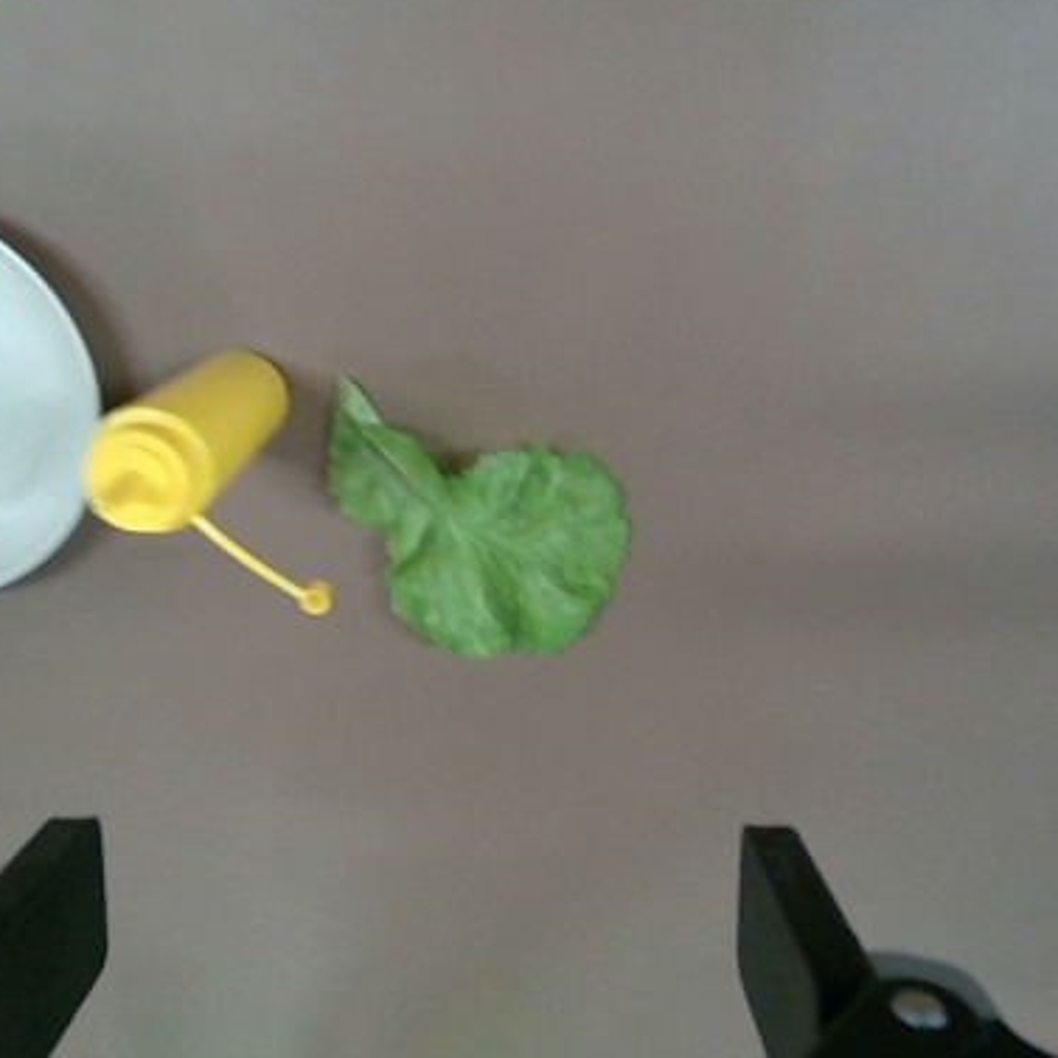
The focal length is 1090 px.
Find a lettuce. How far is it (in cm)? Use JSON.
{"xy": [495, 543], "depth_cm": 52.9}
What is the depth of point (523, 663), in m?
0.562
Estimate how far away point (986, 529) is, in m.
0.536
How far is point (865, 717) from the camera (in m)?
0.566
